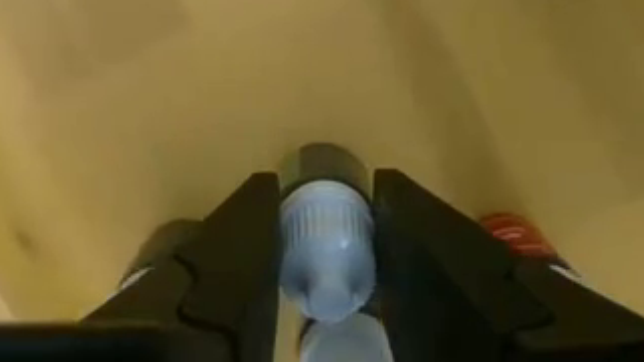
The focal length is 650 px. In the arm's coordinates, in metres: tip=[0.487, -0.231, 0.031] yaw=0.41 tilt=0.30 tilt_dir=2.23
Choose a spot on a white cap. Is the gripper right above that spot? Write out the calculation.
White cap: at (329, 264)
Going straight down, the gripper lands at: (333, 204)
Error right in the image ≈ -0.002 m
Error up in the image ≈ -0.004 m
Image right, in the arm's axes = (cos(yaw), sin(yaw)) = (cos(0.41), sin(0.41)) = (0.917, 0.399)
Image up, in the arm's axes = (-sin(yaw), cos(yaw)) = (-0.399, 0.917)
Move = error right * image right + error up * image up = -0.002 * (0.917, 0.399) + (-0.004) * (-0.399, 0.917) = (0.000, -0.004) m
Goal = tip + move = (0.487, -0.231) + (0.000, -0.004) = (0.487, -0.235) m
Distance to move = sqrt(0.000^2 + (-0.004)^2) = 0.004 m
Lined up (within 0.02 m)? 0.004 < 0.02, so yes
